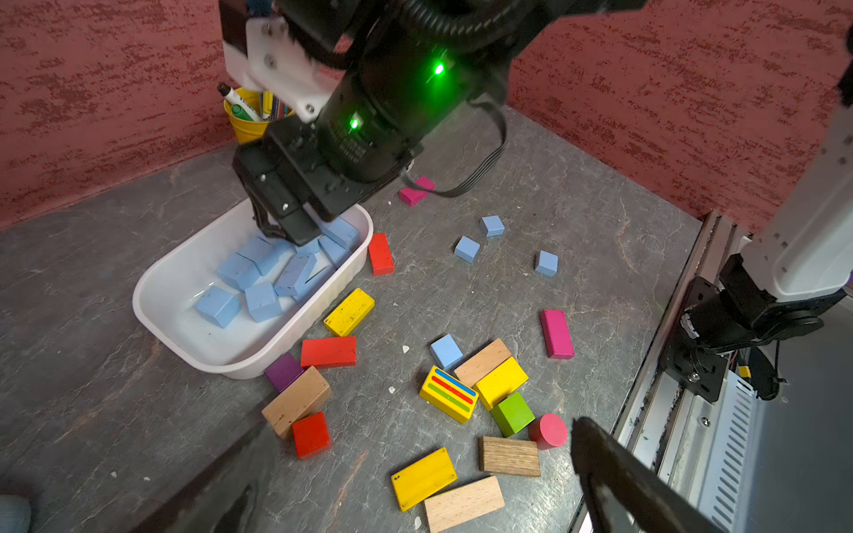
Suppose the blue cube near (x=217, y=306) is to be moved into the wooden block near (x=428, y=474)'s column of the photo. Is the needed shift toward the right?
Yes
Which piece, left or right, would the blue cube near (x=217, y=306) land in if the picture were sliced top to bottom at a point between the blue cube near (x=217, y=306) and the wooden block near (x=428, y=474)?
Left
